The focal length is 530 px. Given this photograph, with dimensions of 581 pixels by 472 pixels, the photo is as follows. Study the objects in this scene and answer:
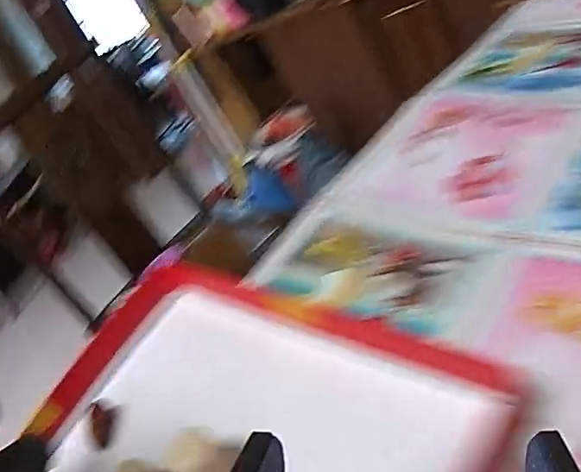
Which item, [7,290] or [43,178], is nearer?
[43,178]

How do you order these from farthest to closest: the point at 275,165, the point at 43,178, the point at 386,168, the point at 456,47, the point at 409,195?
the point at 275,165 → the point at 456,47 → the point at 43,178 → the point at 386,168 → the point at 409,195

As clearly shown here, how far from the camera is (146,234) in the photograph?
116.1cm

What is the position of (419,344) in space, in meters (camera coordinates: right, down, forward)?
(0.050, 0.042, 0.201)

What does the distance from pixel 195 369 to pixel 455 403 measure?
157 millimetres

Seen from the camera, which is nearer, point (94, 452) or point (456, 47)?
point (94, 452)

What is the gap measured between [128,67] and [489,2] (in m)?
3.092

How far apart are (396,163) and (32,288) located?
146.09 inches

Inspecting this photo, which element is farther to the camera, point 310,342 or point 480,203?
point 480,203

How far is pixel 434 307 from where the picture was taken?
0.254 meters

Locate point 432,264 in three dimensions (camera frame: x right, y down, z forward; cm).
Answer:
(7.6, 1.5, 27.9)

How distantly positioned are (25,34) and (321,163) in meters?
3.442

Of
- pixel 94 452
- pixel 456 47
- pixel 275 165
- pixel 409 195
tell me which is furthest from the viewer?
pixel 275 165

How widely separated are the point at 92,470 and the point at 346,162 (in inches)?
59.08

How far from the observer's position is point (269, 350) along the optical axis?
27.6 cm

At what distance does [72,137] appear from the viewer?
1085 mm

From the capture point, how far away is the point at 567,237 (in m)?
0.240

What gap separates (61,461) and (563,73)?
0.459 m

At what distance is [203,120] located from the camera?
2.189 m

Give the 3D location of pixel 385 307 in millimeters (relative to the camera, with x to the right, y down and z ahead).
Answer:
(49, 37, 272)

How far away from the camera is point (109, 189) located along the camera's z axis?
1.113 m

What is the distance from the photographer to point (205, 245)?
1.119 metres

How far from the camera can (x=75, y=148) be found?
42.80 inches
